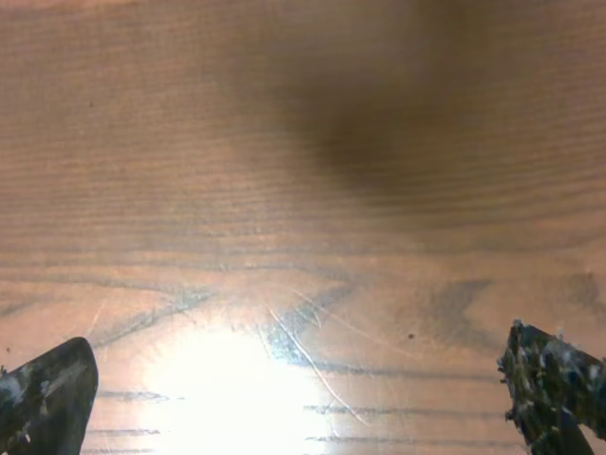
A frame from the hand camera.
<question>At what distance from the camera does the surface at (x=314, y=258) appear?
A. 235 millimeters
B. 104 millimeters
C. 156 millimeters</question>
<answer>A</answer>
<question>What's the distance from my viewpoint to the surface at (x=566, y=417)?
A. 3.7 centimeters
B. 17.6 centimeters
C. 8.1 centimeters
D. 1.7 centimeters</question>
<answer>C</answer>
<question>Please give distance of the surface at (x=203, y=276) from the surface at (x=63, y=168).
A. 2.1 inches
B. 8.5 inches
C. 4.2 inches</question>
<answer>C</answer>
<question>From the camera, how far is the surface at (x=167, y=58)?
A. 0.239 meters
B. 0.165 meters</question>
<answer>A</answer>
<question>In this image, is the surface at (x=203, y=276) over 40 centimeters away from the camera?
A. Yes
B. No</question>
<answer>B</answer>
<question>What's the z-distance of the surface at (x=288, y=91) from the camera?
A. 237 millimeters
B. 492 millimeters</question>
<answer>A</answer>
